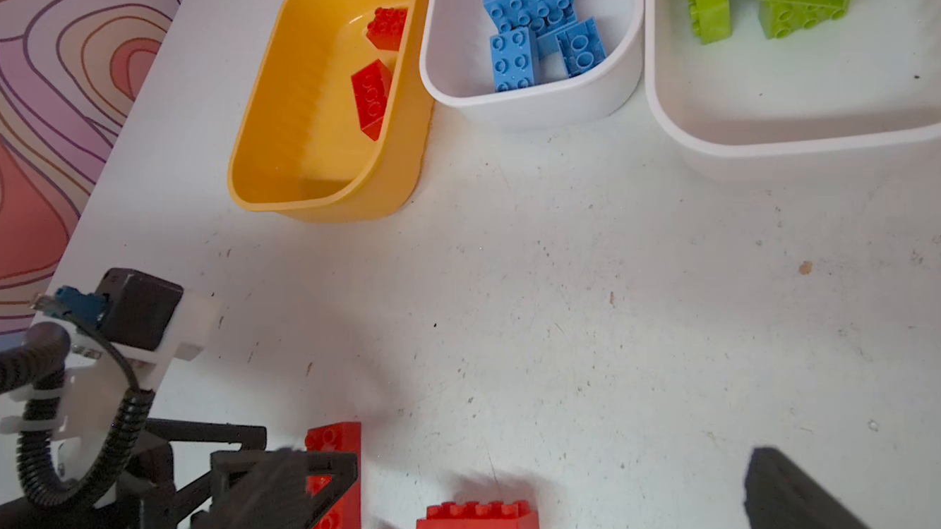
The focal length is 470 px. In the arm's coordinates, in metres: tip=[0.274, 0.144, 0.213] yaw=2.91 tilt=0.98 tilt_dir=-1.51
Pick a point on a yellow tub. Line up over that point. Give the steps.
Yellow tub: at (308, 168)
Where the gripper would land: (657, 455)
Error right in the picture ≈ -0.296 m
Error up in the picture ≈ 0.232 m
Picture right, in the arm's axes = (cos(yaw), sin(yaw)) = (cos(2.91), sin(2.91)) = (-0.973, 0.230)
Picture up, in the arm's axes = (-sin(yaw), cos(yaw)) = (-0.230, -0.973)
Move = error right · picture right + error up · picture up = -0.296 · (-0.973, 0.230) + 0.232 · (-0.230, -0.973) = (0.235, -0.294) m
Target = tip + move = (0.274, 0.144) + (0.235, -0.294) = (0.509, -0.150) m
Length of the move = √(0.235² + (-0.294)²) = 0.376 m
Lined up before moving (within 0.02 m)? 0.376 ≥ 0.02, so no
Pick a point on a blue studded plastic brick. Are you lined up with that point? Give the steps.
Blue studded plastic brick: at (511, 45)
Where the gripper would land: (657, 455)
Error right in the picture ≈ -0.067 m
Error up in the picture ≈ 0.258 m
Picture right, in the arm's axes = (cos(yaw), sin(yaw)) = (cos(2.91), sin(2.91)) = (-0.973, 0.230)
Picture up, in the arm's axes = (-sin(yaw), cos(yaw)) = (-0.230, -0.973)
Move = error right · picture right + error up · picture up = -0.067 · (-0.973, 0.230) + 0.258 · (-0.230, -0.973) = (0.006, -0.266) m
Target = tip + move = (0.274, 0.144) + (0.006, -0.266) = (0.280, -0.122) m
Length of the move = √(0.006² + (-0.266)²) = 0.266 m
Lined up (within 0.02 m)? 0.266 ≥ 0.02, so no
